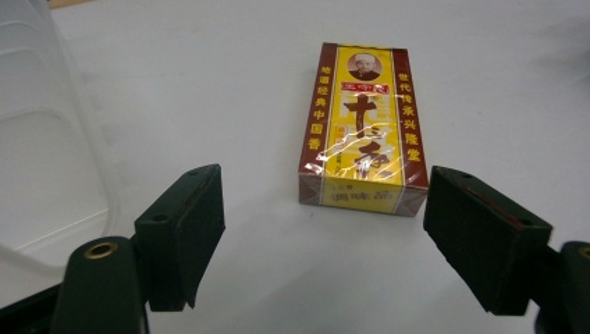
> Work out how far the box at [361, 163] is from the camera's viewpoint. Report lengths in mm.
141 mm
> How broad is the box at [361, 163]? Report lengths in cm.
5.7 cm
